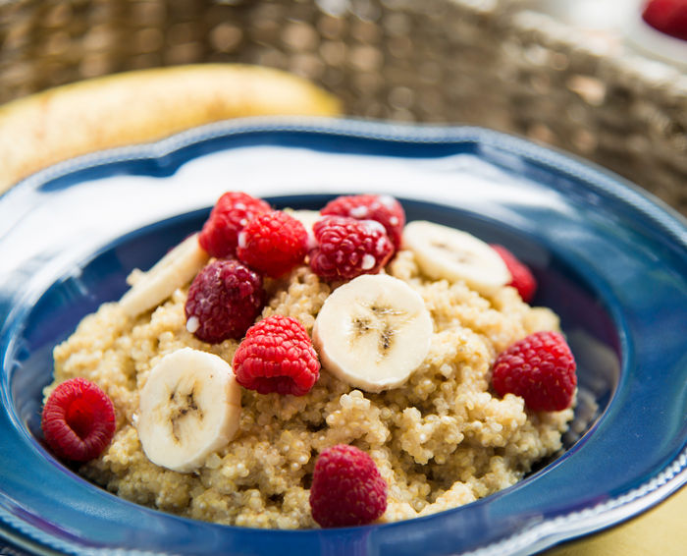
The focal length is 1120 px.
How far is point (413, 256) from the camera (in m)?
0.320
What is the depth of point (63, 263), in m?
0.327
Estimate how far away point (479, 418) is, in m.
0.283
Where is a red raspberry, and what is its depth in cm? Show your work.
Pixel: (277, 358)
Edges: (237, 350), (319, 366)
Apparent size = √((319 - 237)² + (366 - 350)²) = 84 px
Physical size ≈ 2.0 cm
Distance = focal length · physical size / apparent size = 1120 · 2.0 / 84 = 26.7 cm
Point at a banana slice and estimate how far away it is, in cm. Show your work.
Pixel: (187, 409)
Edges: (166, 467), (208, 354)
Apparent size = √((208 - 166)² + (467 - 354)²) = 121 px
Physical size ≈ 3.0 cm
Distance = focal length · physical size / apparent size = 1120 · 3.0 / 121 = 27.8 cm
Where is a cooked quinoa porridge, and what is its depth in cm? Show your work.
Pixel: (289, 432)
Edges: (45, 393), (571, 401)
Apparent size = √((571 - 45)² + (401 - 393)²) = 526 px
Physical size ≈ 13.3 cm
Distance = focal length · physical size / apparent size = 1120 · 13.3 / 526 = 28.3 cm
